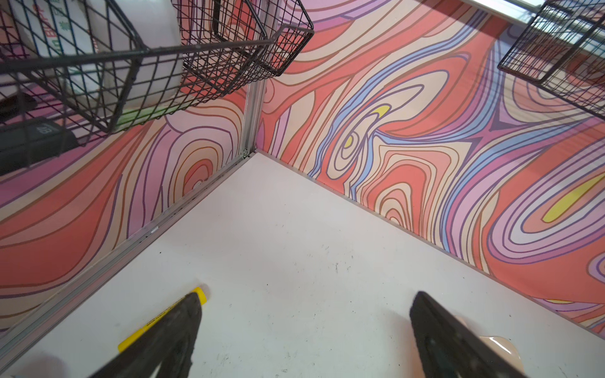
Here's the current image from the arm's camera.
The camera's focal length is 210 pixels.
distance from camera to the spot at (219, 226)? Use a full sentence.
Looking through the camera, the spot at (219, 226) is about 41.3 cm away.

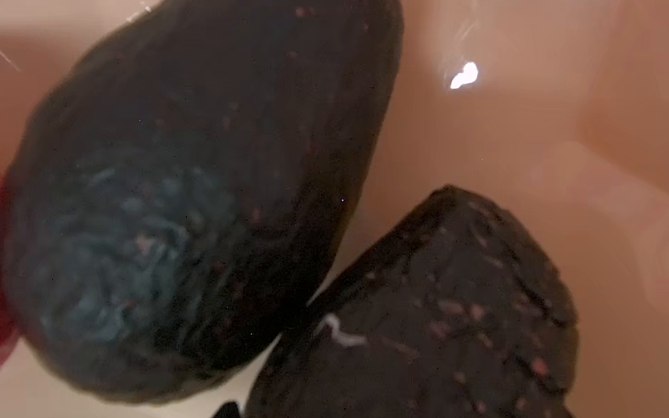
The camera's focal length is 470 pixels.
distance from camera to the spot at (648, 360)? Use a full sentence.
Looking through the camera, the spot at (648, 360) is about 9.0 cm away.

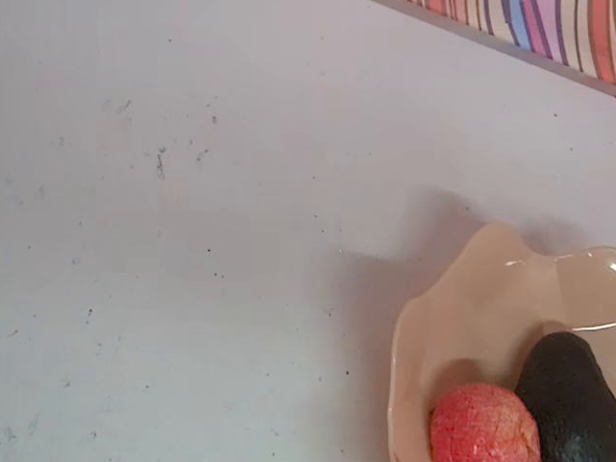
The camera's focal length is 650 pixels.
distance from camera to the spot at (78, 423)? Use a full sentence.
Looking through the camera, the spot at (78, 423) is about 32.9 cm away.

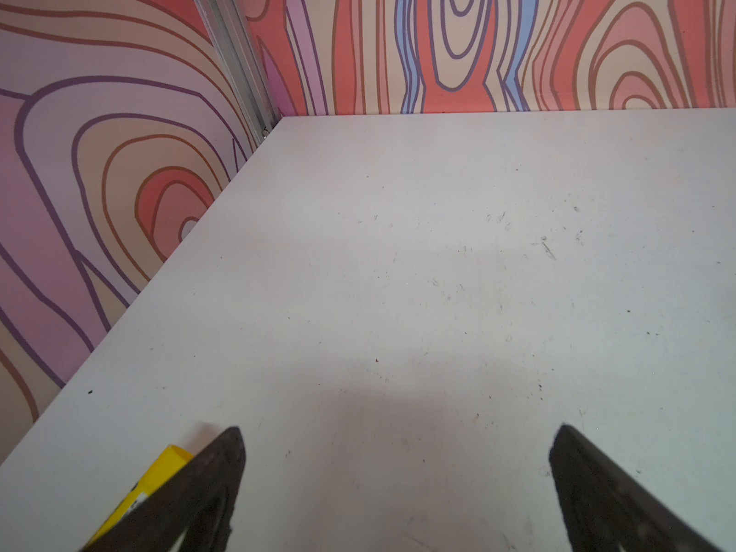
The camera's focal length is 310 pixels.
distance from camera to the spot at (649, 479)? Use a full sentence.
Looking through the camera, the spot at (649, 479) is about 12.8 cm away.

